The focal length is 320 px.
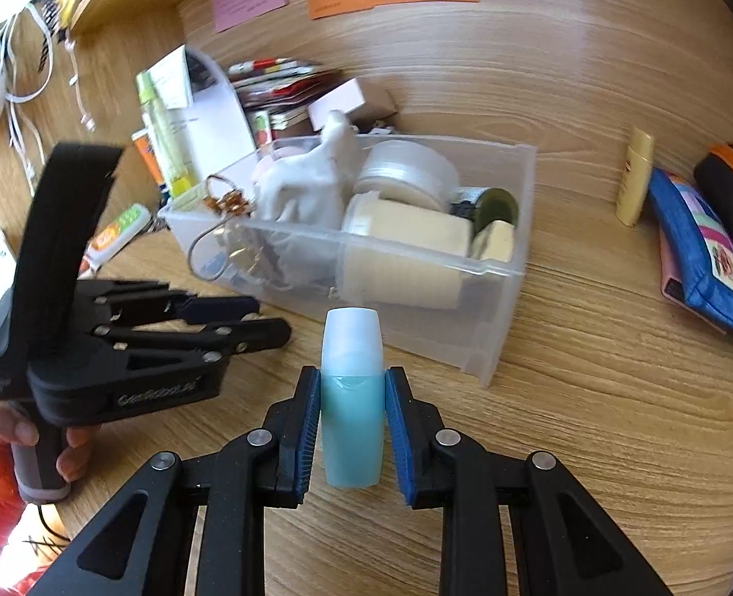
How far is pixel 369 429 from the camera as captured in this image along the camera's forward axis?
0.369ft

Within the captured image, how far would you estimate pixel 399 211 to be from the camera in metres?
0.16

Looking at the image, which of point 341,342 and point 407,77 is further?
point 407,77

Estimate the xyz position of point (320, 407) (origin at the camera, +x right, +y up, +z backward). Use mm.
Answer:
(-17, -42, -116)

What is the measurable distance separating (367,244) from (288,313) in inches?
4.34

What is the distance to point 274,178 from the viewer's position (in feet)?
0.56

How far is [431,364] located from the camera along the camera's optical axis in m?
0.17

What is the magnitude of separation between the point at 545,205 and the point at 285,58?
1.252ft

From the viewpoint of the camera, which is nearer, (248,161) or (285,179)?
(285,179)

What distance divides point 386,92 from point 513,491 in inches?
15.43

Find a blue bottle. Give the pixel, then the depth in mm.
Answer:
(351, 420), 111 mm

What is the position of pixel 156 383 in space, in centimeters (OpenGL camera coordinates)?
(-8.1, -3.3, -10.1)

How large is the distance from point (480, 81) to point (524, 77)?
0.166 ft

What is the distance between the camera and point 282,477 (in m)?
0.07

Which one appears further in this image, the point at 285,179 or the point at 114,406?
the point at 285,179

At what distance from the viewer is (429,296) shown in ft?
0.42

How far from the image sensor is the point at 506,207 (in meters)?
0.19

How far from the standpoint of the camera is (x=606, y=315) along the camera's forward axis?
175mm
